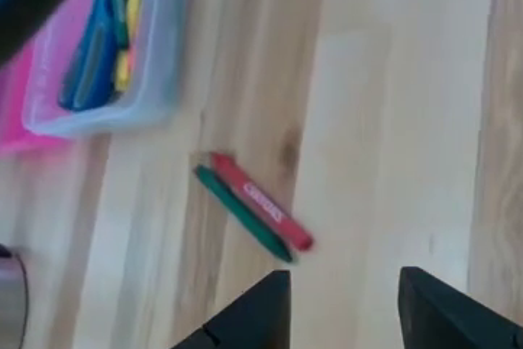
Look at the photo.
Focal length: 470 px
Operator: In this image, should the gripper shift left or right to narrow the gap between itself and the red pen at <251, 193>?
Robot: left
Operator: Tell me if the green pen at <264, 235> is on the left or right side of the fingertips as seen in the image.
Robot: left
